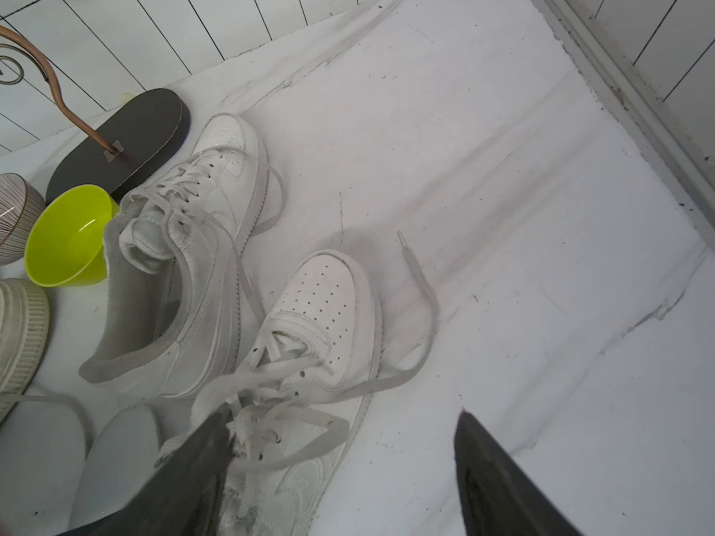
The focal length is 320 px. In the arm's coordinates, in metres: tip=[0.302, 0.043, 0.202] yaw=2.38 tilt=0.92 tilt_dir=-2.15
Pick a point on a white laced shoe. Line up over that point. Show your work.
White laced shoe: at (297, 390)
Going straight down, the gripper lands at: (396, 418)
Offset right in the image ≈ -0.062 m
Offset up in the image ≈ 0.017 m
Image right, in the arm's axes = (cos(yaw), sin(yaw)) = (cos(2.38), sin(2.38)) = (-0.724, 0.690)
Image up, in the arm's axes = (-sin(yaw), cos(yaw)) = (-0.690, -0.724)
Move = offset right × image right + offset up × image up = -0.062 × (-0.724, 0.690) + 0.017 × (-0.690, -0.724) = (0.033, -0.055) m
New position = tip + move = (0.302, 0.043) + (0.033, -0.055) = (0.335, -0.012) m
Length of the move = √(0.033² + (-0.055)²) = 0.064 m
Lined up already (within 0.02 m)? 0.064 ≥ 0.02, so no
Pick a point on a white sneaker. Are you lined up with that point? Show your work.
White sneaker: at (178, 232)
Going straight down, the gripper lands at: (396, 418)
Offset right in the image ≈ -0.149 m
Offset up in the image ≈ 0.120 m
Image right, in the arm's axes = (cos(yaw), sin(yaw)) = (cos(2.38), sin(2.38)) = (-0.724, 0.690)
Image up, in the arm's axes = (-sin(yaw), cos(yaw)) = (-0.690, -0.724)
Move = offset right × image right + offset up × image up = -0.149 × (-0.724, 0.690) + 0.120 × (-0.690, -0.724) = (0.025, -0.190) m
New position = tip + move = (0.302, 0.043) + (0.025, -0.190) = (0.327, -0.147) m
Length of the move = √(0.025² + (-0.190)²) = 0.192 m
Lined up (within 0.02 m)? 0.192 ≥ 0.02, so no
